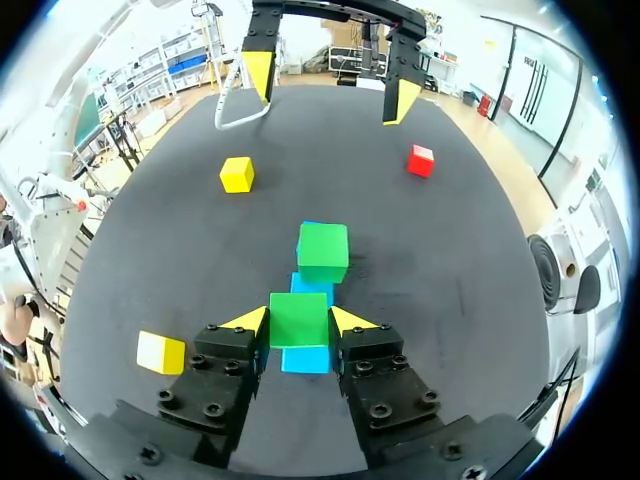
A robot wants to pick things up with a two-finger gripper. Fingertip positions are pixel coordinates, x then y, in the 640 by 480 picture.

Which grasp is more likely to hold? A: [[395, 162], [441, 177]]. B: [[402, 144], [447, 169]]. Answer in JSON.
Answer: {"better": "A", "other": "misses"}

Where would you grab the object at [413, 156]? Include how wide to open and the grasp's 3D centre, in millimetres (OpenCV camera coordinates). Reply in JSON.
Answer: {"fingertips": [[393, 154], [442, 181]], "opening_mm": 79, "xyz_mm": [152, -89, 249]}

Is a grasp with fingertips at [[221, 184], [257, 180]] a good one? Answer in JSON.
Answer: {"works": true}

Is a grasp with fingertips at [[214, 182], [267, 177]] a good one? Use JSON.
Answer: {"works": true}

